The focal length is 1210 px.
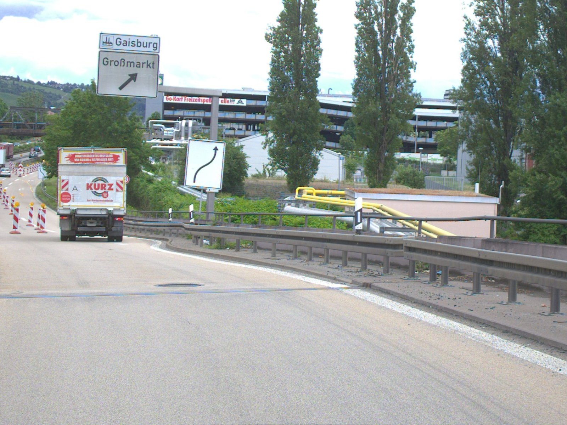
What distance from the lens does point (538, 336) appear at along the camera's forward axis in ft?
39.6

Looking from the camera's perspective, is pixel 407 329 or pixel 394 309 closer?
pixel 407 329

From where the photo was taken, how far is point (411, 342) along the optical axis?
12.1 meters

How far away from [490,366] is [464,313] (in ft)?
13.4

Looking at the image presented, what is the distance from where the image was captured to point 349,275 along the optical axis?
21095 mm

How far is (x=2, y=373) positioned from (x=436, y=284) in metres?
9.20

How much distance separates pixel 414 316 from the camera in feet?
47.6

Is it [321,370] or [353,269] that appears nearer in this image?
[321,370]

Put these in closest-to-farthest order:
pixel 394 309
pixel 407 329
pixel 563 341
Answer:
pixel 563 341
pixel 407 329
pixel 394 309

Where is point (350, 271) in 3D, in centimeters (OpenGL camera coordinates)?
(122, -108, -2218)

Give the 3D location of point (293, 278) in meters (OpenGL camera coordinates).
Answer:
(0.17, -1.14, -21.01)

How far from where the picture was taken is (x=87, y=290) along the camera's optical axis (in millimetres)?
18735

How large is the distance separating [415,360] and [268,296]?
6580mm

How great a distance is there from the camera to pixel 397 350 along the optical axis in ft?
37.6

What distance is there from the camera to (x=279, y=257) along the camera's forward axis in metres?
27.7

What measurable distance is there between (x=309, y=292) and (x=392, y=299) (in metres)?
1.59

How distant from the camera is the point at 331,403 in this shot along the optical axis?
8692 mm

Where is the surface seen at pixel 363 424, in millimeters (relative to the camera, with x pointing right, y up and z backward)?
(521, -1376, -7954)

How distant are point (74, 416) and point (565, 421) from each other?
10.7 feet

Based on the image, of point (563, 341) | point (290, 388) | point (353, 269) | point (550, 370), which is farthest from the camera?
point (353, 269)

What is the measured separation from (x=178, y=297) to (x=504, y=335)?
20.0 feet

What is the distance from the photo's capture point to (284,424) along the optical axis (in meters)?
7.95

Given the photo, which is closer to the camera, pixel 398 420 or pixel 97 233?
pixel 398 420
